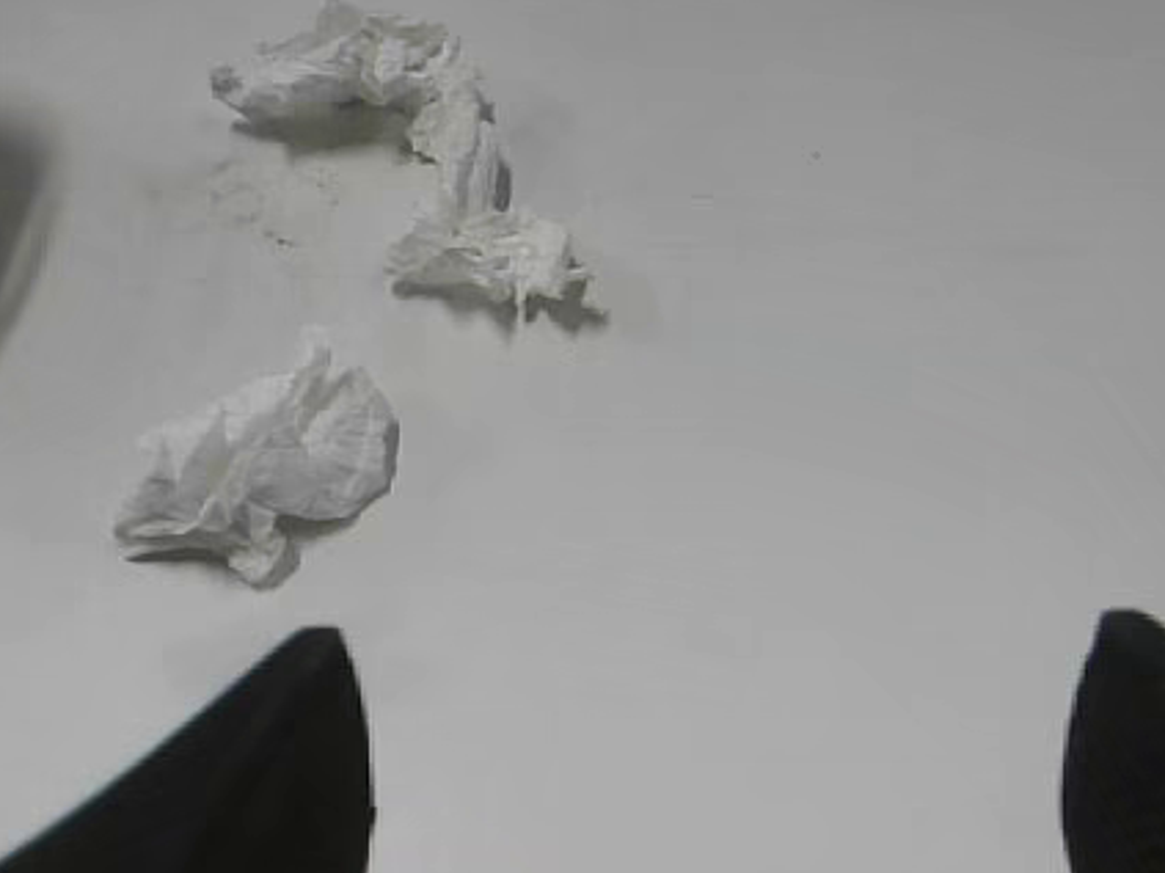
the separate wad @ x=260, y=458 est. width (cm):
4.4
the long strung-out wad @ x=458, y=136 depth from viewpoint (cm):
45.1
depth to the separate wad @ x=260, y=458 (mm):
350
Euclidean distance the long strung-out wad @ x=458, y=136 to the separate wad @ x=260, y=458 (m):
0.149
